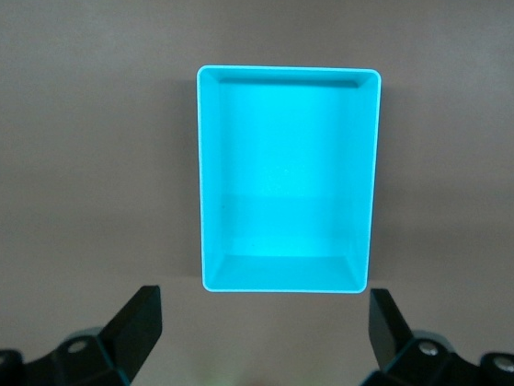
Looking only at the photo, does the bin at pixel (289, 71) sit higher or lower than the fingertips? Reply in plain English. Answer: The bin at pixel (289, 71) is higher in the photo.
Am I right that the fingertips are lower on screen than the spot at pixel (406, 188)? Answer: Yes.
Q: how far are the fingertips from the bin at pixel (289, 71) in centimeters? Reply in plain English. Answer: The bin sits 36.9cm from the gripper's fingertips.
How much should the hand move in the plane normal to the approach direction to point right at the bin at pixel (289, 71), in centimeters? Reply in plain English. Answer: It's 1.0cm right and 15.0cm up.
